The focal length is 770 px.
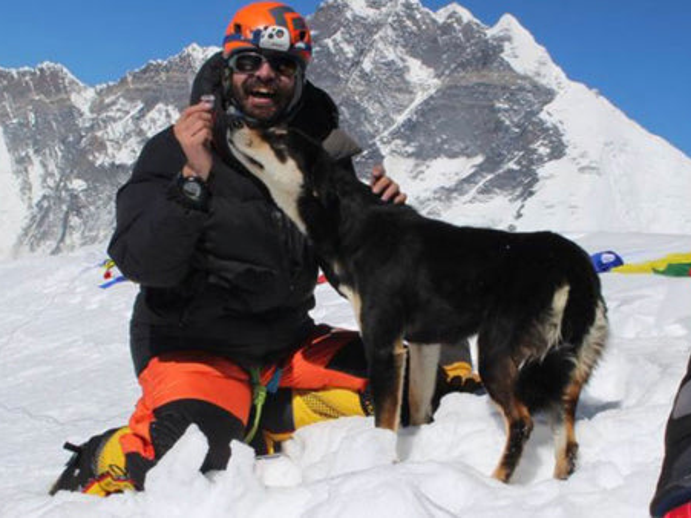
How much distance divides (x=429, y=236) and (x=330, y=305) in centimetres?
556

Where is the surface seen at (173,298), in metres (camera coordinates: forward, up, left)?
(4.04, -0.20, 0.90)

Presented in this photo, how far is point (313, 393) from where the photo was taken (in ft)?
14.6

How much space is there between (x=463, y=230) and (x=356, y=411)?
1.31 m

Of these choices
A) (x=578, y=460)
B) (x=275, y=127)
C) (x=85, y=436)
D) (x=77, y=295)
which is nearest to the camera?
(x=578, y=460)

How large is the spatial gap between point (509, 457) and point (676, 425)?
736 millimetres

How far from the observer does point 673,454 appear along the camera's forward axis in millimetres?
2589

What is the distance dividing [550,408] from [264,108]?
2.16 metres

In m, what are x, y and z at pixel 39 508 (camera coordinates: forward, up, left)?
(3.40, -1.10, 1.36)

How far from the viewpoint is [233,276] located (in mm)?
3973

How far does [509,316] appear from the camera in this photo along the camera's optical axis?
3315 mm

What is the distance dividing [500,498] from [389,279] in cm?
120

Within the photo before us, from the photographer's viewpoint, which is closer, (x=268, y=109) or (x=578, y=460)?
(x=578, y=460)

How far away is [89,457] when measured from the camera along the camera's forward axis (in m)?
3.82

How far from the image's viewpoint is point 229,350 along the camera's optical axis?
4.15 m

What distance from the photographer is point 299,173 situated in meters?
3.91

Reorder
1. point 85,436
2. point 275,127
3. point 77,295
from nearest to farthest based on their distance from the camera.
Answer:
point 275,127 < point 85,436 < point 77,295

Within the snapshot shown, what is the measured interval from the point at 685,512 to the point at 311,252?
7.83 feet

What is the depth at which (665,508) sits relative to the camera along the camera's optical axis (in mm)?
2370

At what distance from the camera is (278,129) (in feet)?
12.8

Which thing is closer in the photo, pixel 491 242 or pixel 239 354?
pixel 491 242

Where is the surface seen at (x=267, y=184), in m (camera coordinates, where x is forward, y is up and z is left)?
(3.99, 0.38, 0.40)

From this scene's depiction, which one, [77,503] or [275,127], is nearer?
[77,503]
